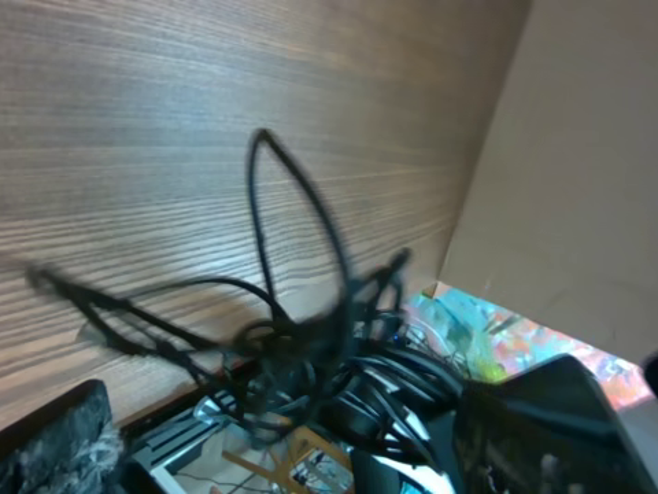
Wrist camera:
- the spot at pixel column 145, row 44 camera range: 28.7 centimeters
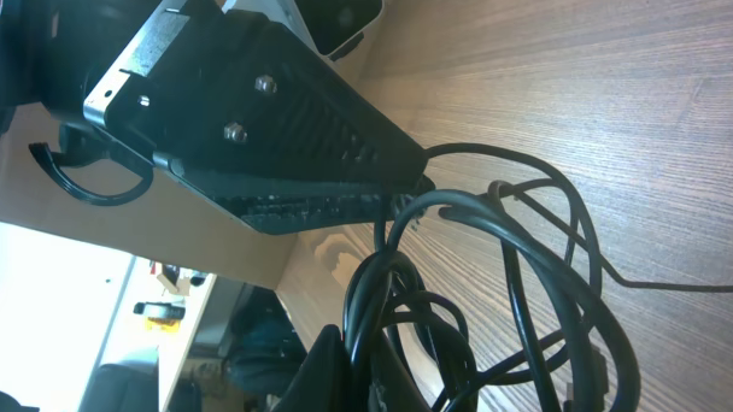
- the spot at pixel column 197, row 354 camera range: 226.3 centimeters
